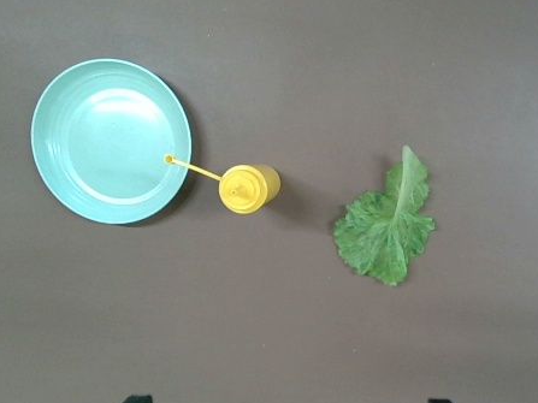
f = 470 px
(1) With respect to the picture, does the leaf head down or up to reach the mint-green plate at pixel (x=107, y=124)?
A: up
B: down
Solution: A
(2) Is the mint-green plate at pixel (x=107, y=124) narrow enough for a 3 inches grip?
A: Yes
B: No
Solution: B
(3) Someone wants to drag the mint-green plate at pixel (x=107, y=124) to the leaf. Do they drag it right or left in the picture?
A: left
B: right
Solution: B
